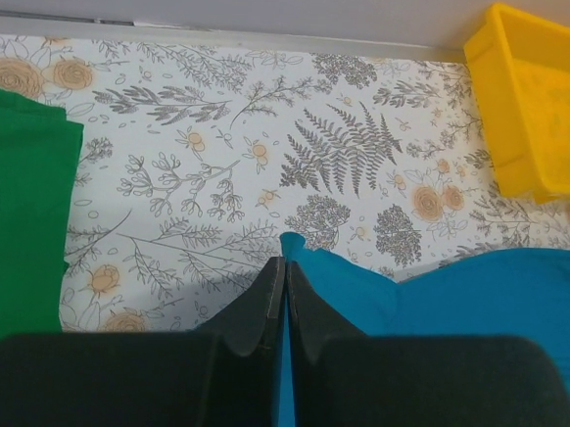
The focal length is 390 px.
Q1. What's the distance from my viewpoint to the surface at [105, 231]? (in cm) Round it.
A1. 28 cm

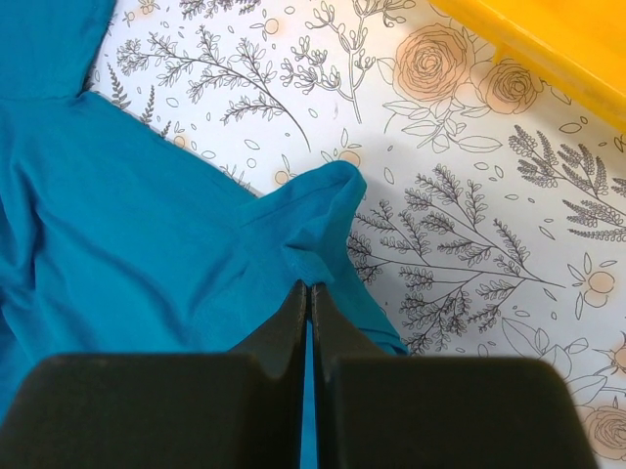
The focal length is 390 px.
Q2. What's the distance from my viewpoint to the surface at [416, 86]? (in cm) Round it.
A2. 20 cm

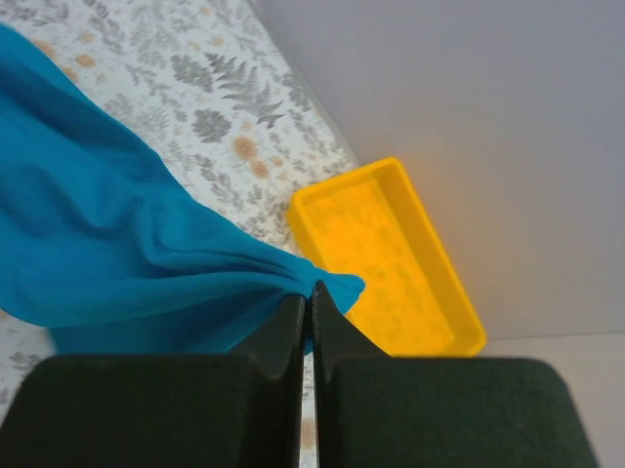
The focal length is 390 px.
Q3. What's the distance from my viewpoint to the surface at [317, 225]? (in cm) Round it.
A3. 63 cm

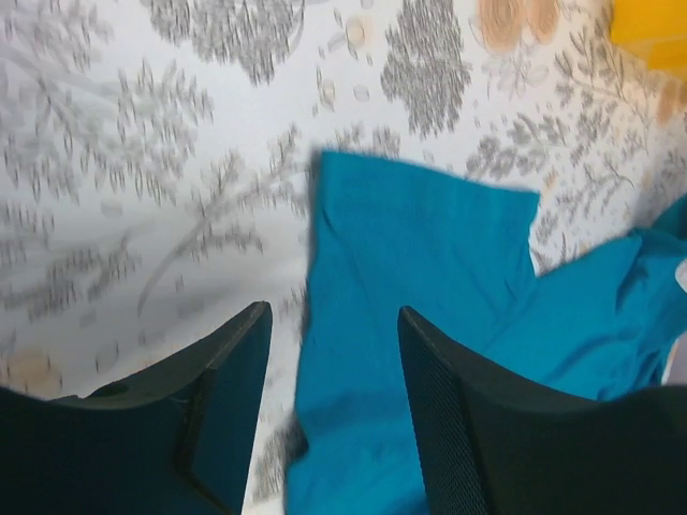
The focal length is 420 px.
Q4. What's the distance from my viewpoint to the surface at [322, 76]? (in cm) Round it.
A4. 16 cm

